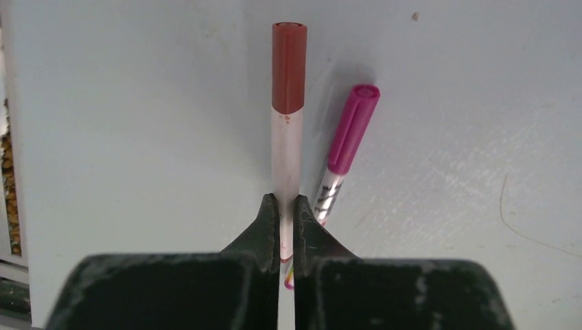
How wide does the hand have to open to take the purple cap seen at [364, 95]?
1.2 centimeters
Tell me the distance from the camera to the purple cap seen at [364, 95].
11.9 centimeters
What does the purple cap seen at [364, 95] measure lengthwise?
4.2 centimeters
